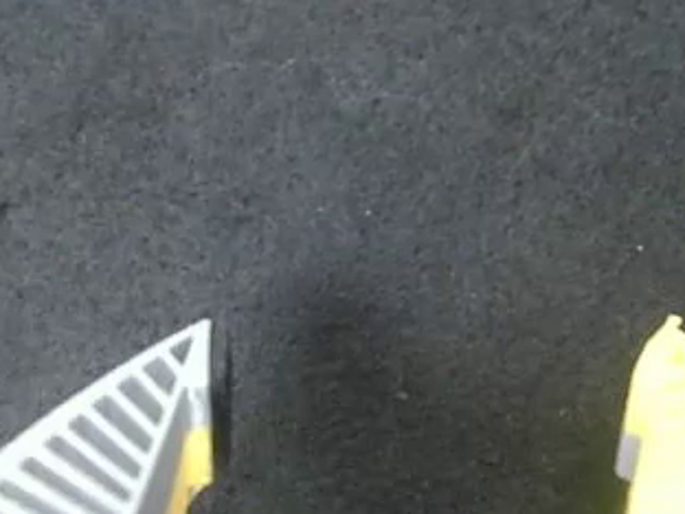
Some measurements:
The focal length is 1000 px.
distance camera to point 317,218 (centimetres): 14.1
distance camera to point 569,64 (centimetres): 14.2
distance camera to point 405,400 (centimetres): 14.4
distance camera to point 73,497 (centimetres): 9.6
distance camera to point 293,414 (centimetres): 14.3
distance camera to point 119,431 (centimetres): 10.6
